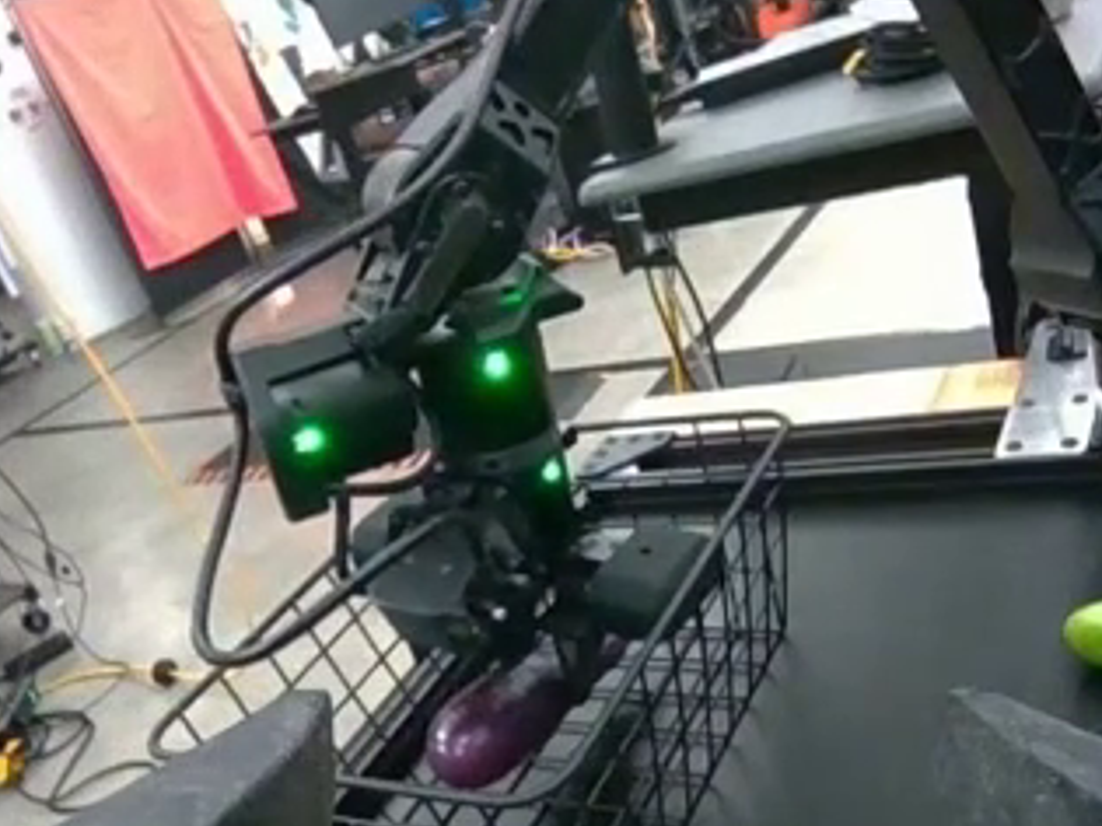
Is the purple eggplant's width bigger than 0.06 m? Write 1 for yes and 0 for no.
0

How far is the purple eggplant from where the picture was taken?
The purple eggplant sits about 0.555 m away.

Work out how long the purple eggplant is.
Roughly 0.079 m.

